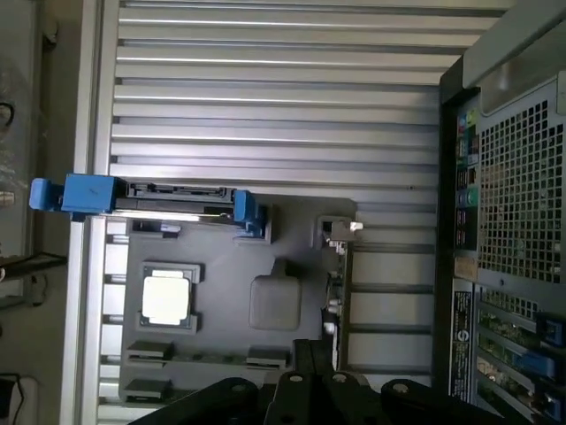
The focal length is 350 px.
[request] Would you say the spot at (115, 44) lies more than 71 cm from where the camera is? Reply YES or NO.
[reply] NO
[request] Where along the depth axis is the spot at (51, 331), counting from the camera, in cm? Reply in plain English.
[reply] From where the picture was taken, the spot at (51, 331) is about 117.5 cm away.
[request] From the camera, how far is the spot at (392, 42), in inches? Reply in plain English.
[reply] Seen from the camera, the spot at (392, 42) lies at a depth of 13.7 in.
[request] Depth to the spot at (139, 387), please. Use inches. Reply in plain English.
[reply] The spot at (139, 387) has a depth from the camera of 12.5 in.
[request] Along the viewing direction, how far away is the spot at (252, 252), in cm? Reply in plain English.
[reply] In camera coordinates, the spot at (252, 252) has a depth of 33.8 cm.
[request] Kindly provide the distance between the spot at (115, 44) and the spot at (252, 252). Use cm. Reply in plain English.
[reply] The real-world distance between the spot at (115, 44) and the spot at (252, 252) is approximately 25.5 cm.
